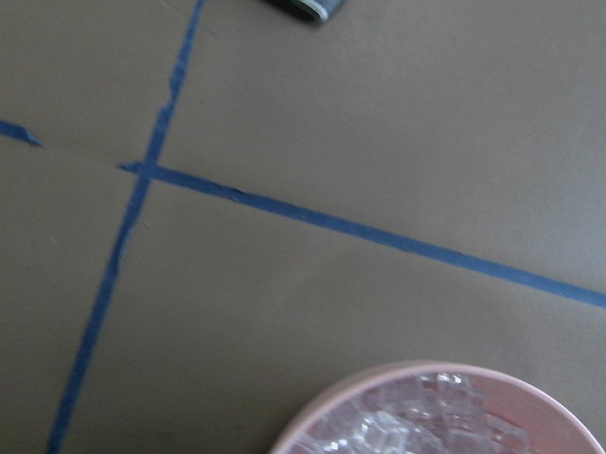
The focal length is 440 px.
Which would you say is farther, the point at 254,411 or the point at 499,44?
the point at 499,44

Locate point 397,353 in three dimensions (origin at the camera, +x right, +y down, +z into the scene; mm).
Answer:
(66, 91, 313)

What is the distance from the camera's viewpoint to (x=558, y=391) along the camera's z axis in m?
0.319

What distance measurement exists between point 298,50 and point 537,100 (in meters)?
0.182

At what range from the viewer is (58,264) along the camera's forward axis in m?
0.299

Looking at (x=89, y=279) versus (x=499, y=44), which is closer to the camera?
(x=89, y=279)

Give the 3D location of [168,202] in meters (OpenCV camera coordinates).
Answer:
(-0.095, -0.016, 0.305)

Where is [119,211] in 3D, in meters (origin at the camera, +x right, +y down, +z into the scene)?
(-0.128, -0.010, 0.303)

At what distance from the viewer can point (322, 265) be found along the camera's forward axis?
31.2cm

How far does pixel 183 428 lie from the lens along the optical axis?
11.85 inches

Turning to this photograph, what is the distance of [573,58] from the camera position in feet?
1.083

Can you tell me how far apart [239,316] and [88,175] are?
143 millimetres

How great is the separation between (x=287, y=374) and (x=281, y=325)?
3.4cm

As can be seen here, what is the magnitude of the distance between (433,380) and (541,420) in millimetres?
61

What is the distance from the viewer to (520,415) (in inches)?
10.42

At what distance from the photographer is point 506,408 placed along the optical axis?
0.270 metres

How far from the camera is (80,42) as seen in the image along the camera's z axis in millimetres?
305

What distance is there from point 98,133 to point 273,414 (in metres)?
0.231

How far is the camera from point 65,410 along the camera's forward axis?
29.6 centimetres

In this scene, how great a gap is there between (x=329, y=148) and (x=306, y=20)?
9.4 cm
